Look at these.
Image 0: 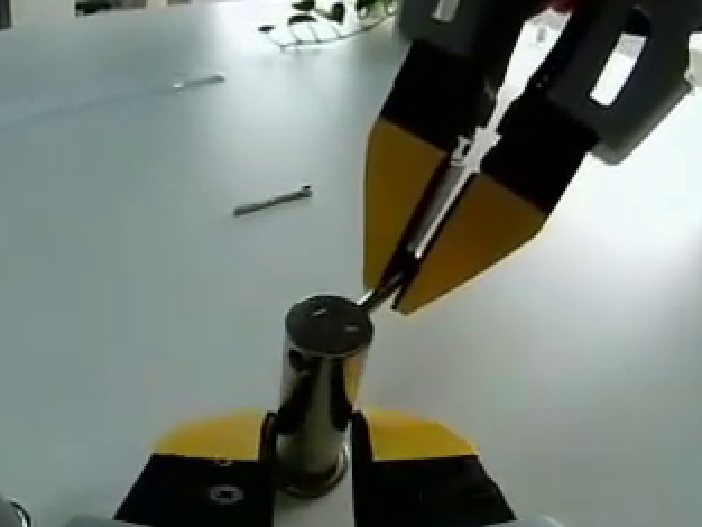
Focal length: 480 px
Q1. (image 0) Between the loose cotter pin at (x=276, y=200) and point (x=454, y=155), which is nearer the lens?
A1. point (x=454, y=155)

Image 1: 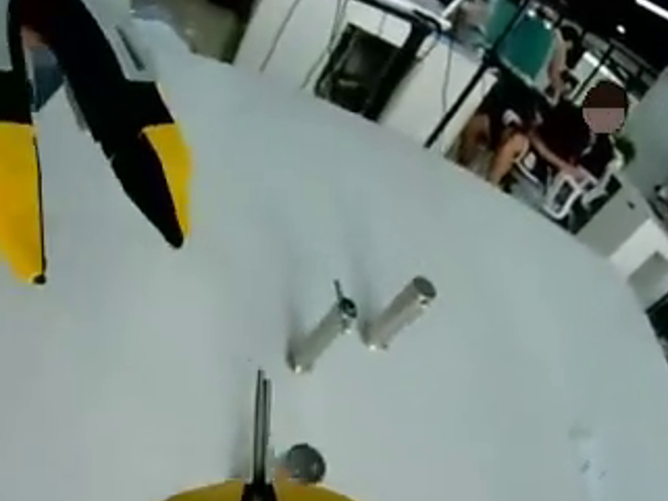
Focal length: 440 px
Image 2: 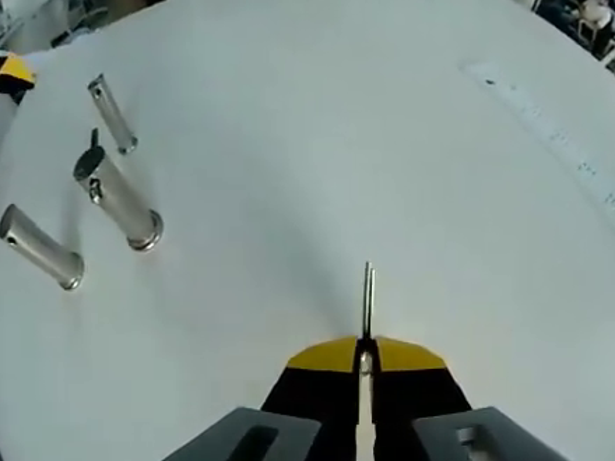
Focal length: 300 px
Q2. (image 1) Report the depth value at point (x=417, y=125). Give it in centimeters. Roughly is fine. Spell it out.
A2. two hundred fifteen centimetres

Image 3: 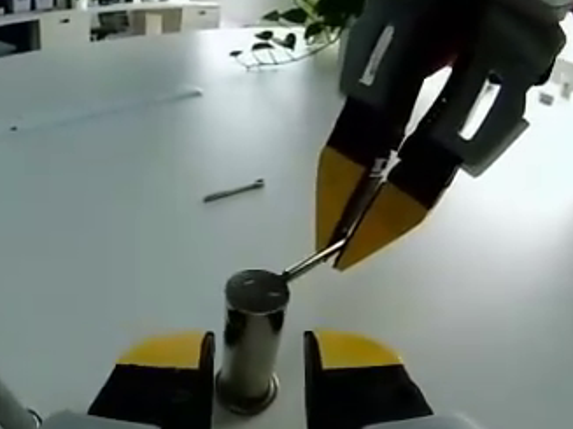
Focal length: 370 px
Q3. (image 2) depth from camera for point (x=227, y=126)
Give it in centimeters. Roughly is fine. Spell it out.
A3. twenty centimetres

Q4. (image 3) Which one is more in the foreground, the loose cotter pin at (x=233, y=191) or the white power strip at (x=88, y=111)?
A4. the loose cotter pin

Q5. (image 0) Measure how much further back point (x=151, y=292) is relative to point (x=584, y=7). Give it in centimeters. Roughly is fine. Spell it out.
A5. ten centimetres

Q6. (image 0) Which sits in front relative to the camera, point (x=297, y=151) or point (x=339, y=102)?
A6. point (x=297, y=151)

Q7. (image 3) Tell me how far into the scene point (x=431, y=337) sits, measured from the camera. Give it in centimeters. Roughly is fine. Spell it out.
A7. eighteen centimetres

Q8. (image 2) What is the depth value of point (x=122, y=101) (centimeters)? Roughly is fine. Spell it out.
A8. twenty-three centimetres

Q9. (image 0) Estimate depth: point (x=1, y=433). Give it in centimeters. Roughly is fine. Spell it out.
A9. twelve centimetres

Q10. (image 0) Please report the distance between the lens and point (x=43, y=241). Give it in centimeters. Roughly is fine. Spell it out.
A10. twenty centimetres

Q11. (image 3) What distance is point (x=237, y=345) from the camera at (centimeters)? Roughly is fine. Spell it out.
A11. eleven centimetres

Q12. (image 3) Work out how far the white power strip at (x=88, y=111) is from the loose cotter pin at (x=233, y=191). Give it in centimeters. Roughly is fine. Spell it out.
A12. twenty-five centimetres

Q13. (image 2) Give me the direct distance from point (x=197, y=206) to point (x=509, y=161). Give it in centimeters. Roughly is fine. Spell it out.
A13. twenty-three centimetres

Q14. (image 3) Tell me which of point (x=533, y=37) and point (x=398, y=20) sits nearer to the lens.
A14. point (x=533, y=37)

